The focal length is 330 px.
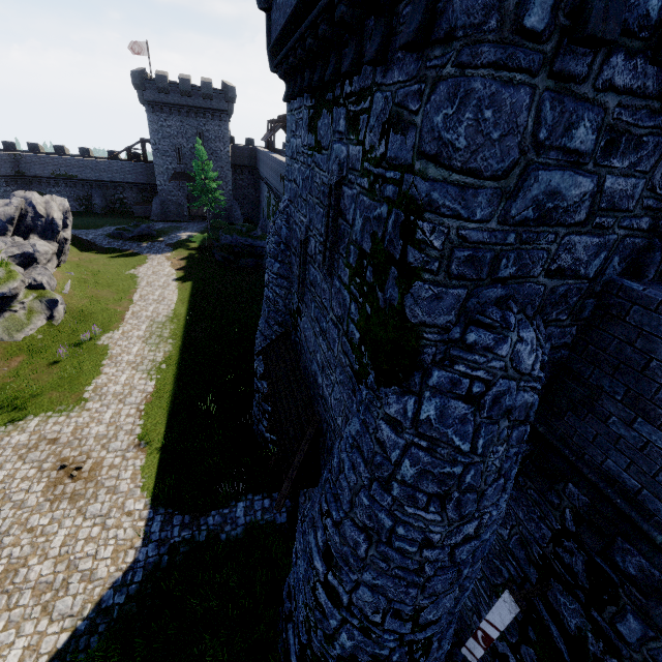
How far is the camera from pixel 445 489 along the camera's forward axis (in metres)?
4.36

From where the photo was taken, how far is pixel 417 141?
356 centimetres

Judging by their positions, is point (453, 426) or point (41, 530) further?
point (41, 530)

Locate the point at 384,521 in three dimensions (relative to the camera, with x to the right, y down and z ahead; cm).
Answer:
(79, 285, 494)

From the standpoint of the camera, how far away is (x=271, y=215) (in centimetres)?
3928

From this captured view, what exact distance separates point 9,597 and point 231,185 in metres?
48.6

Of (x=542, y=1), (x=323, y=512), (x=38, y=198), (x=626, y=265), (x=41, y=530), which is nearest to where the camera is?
(x=542, y=1)

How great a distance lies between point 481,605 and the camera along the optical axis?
7.81m

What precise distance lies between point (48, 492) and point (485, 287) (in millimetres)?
15495

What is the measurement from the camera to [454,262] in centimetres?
360

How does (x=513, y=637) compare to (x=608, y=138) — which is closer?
(x=608, y=138)

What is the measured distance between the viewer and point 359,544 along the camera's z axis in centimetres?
552

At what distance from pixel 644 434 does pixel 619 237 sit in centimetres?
245

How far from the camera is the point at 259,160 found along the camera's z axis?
44.9m

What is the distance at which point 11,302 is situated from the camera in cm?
1881

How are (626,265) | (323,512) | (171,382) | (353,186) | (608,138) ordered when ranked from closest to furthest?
(608,138)
(626,265)
(353,186)
(323,512)
(171,382)

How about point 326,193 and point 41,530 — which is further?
point 41,530

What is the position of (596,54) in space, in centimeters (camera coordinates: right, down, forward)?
(231, -241, 288)

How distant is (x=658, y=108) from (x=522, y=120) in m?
1.59

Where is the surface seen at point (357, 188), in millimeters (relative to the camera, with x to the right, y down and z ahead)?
(417, -2251, 5238)

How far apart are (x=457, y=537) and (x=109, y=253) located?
38.2m

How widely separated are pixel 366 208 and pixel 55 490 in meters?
14.5

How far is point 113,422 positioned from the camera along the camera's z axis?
14703 mm
